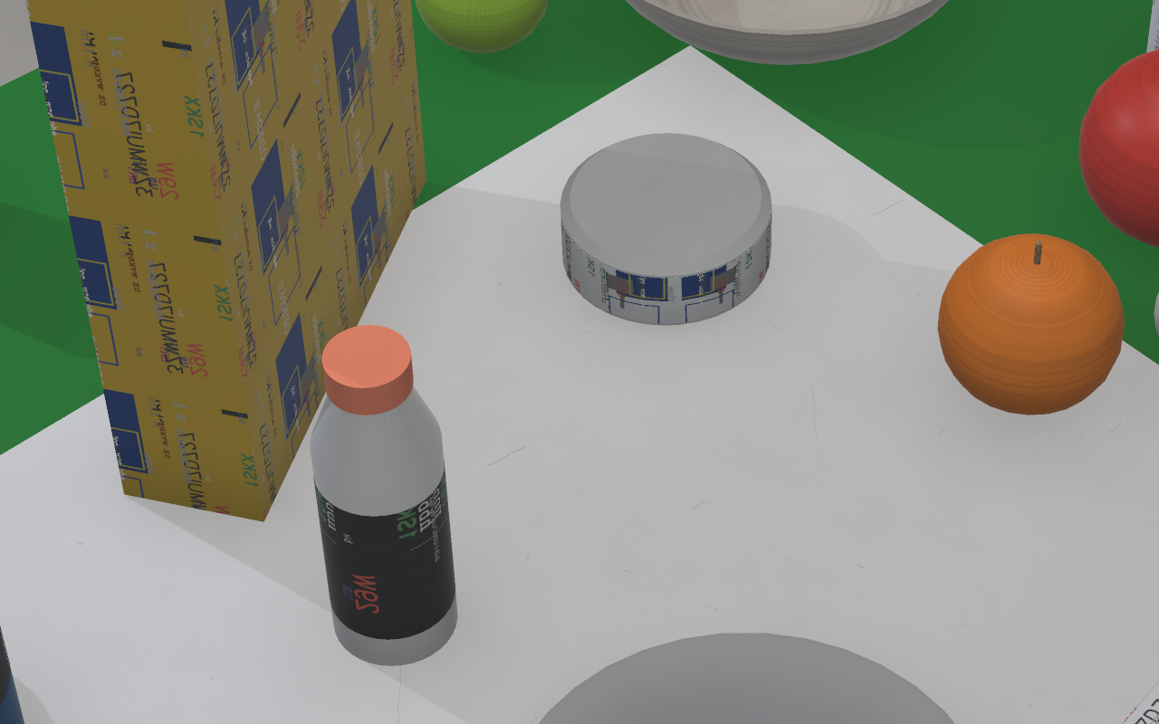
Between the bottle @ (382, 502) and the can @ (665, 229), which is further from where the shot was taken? the can
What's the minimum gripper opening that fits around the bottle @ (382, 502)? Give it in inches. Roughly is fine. about 2in
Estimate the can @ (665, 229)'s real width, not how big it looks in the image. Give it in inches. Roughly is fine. about 3in
